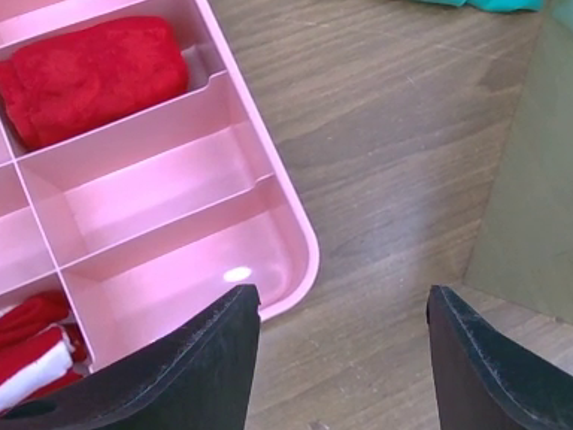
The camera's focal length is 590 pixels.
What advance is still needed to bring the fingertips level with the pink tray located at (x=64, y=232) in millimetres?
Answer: The pink tray: 117 mm.
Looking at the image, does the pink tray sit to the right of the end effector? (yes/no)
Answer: no
